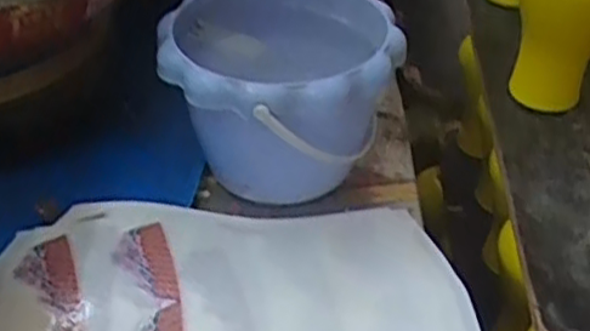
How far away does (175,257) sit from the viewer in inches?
19.39

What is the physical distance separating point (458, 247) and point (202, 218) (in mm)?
628

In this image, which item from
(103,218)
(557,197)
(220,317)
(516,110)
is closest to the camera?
(220,317)

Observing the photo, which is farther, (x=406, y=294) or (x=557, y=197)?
(x=557, y=197)

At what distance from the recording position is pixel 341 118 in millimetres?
484

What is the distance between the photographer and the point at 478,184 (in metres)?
1.132

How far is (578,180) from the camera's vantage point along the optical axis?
2.356 feet

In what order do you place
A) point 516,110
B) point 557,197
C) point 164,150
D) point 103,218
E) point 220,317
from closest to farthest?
1. point 220,317
2. point 103,218
3. point 164,150
4. point 557,197
5. point 516,110

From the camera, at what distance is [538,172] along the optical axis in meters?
0.719

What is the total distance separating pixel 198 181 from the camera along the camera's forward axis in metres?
0.561

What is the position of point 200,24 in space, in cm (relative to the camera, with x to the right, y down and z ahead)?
(-6.6, -9.8, 55.7)

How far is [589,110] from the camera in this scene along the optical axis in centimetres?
80.9

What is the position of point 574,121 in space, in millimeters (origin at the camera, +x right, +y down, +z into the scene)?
(291, -45, 816)

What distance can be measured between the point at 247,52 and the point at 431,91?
29.39 inches

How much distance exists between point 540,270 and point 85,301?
357 mm

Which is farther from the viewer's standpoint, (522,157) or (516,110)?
(516,110)

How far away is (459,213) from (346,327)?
0.645 m

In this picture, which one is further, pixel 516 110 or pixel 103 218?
pixel 516 110

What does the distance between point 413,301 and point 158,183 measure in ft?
0.666

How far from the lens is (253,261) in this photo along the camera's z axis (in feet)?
1.620

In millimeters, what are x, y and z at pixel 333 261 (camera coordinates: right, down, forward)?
(24, 60, 498)

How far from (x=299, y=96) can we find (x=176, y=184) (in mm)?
149

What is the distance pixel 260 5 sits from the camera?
1.846 feet
